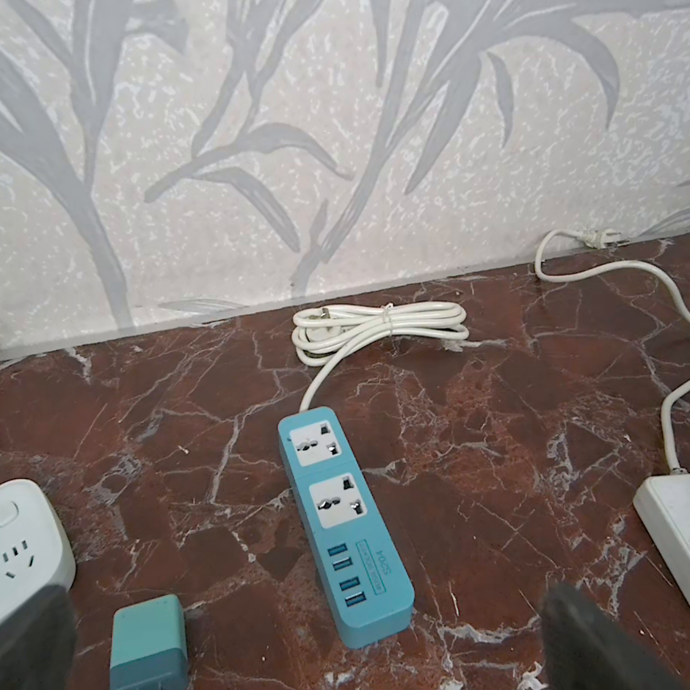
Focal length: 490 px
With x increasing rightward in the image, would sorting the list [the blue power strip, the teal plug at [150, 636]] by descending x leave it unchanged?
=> yes
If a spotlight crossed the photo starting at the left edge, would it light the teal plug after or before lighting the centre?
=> before
